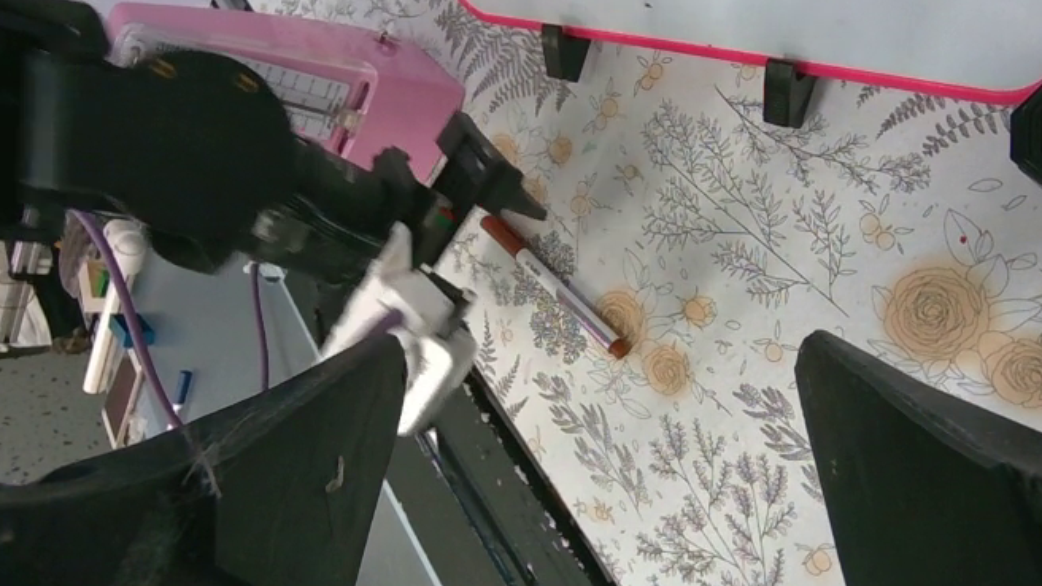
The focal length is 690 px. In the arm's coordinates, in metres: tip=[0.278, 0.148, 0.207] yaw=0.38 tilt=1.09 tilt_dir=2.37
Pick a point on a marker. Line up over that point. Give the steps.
Marker: pixel (594, 321)
Going straight down, the gripper lands at: (885, 326)
Gap right in the image ≈ -0.164 m
Gap up in the image ≈ 0.002 m
Image right, in the arm's axes = (cos(yaw), sin(yaw)) = (cos(0.38), sin(0.38)) = (0.929, 0.371)
Image up, in the arm's axes = (-sin(yaw), cos(yaw)) = (-0.371, 0.929)
Move = gap right * image right + gap up * image up = -0.164 * (0.929, 0.371) + 0.002 * (-0.371, 0.929) = (-0.153, -0.059) m
New position = tip + move = (0.278, 0.148) + (-0.153, -0.059) = (0.125, 0.089) m
Length of the move = sqrt((-0.153)^2 + (-0.059)^2) = 0.164 m
Lined up before moving (within 0.02 m)? 0.164 >= 0.02, so no
